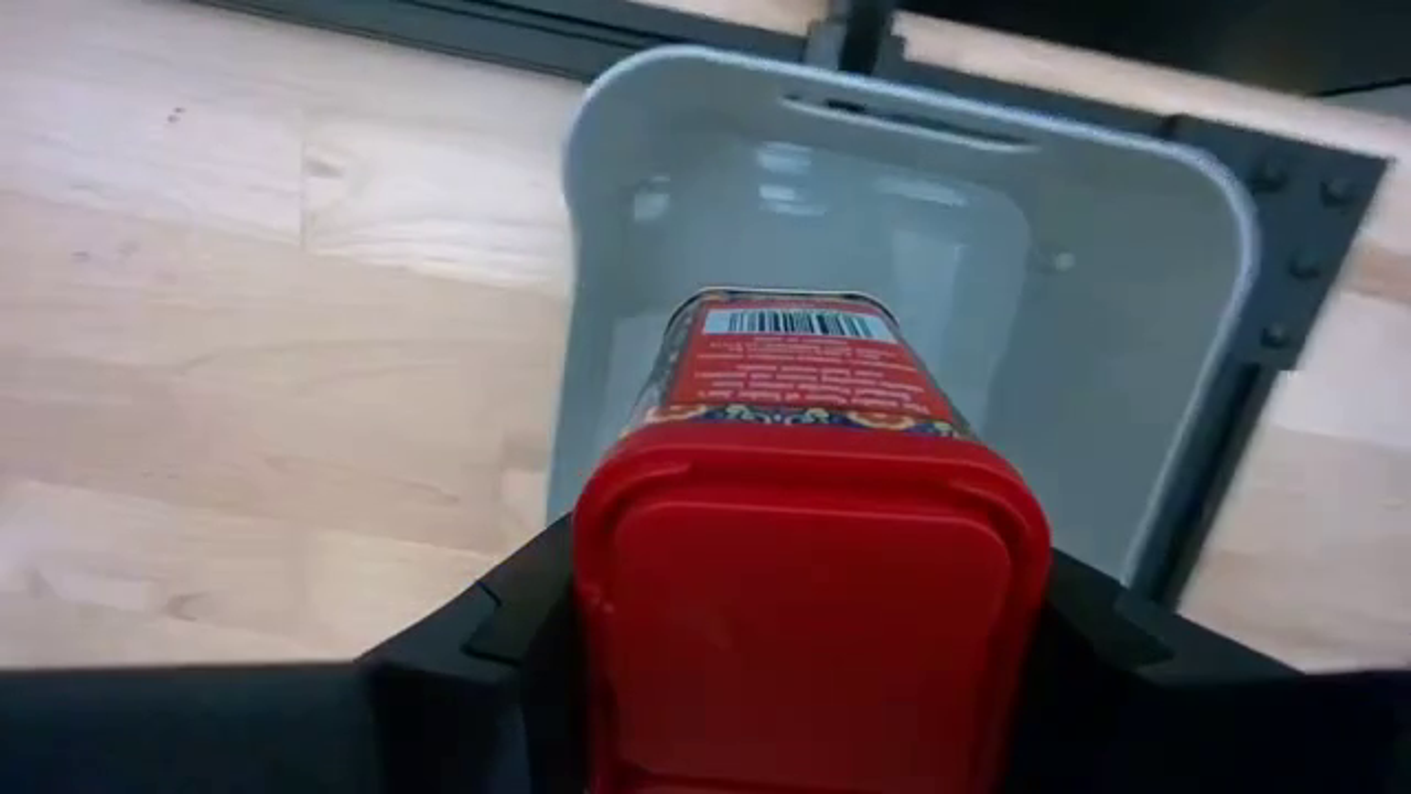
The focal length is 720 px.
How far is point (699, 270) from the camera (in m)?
0.215
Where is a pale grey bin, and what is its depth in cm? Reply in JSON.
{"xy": [1046, 234], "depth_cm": 20.1}
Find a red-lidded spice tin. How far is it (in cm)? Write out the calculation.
Location: (810, 537)
Endpoints: (576, 541), (1048, 541)
Apparent size = 1048 - 576 = 472 px
True size ~ 4.5 cm
Distance = focal length * true size / apparent size = 720 * 4.5 / 472 = 6.9 cm
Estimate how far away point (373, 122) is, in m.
0.203
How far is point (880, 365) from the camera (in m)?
0.093
